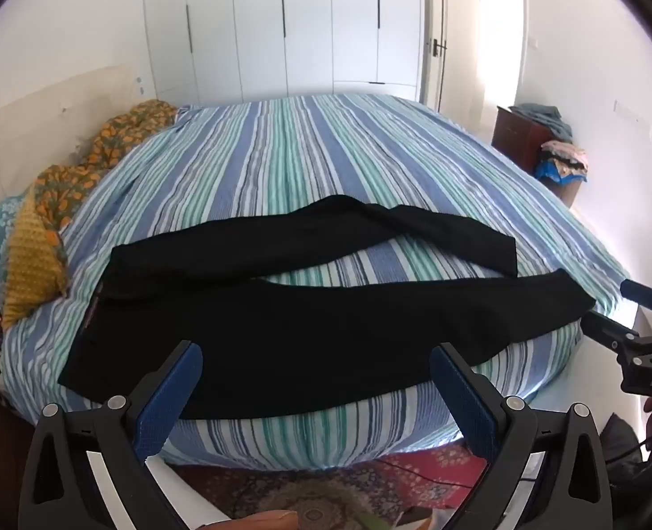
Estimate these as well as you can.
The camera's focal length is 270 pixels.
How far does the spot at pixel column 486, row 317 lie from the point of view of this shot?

345 mm

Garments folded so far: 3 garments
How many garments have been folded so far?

So far, 3 garments have been folded.

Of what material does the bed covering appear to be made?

Woven fabric

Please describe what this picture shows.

The picture shows a bedroom in which a pair of trousers lies spread across a bed, with robotic grippers visible in the foreground and wardrobes in the background.

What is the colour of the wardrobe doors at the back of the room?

The wardrobe doors are white.

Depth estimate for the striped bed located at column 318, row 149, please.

818 mm

